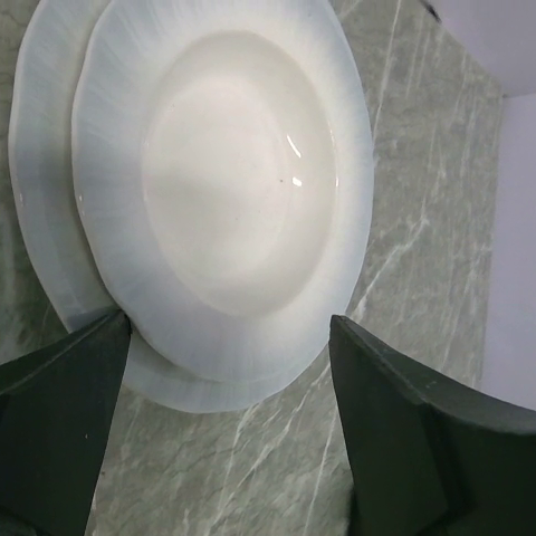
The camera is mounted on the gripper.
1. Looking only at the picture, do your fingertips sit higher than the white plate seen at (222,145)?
no
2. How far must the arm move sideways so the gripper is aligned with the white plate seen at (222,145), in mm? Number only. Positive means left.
6
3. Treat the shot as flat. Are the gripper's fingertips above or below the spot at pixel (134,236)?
below
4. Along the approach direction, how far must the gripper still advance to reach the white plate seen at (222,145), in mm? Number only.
98
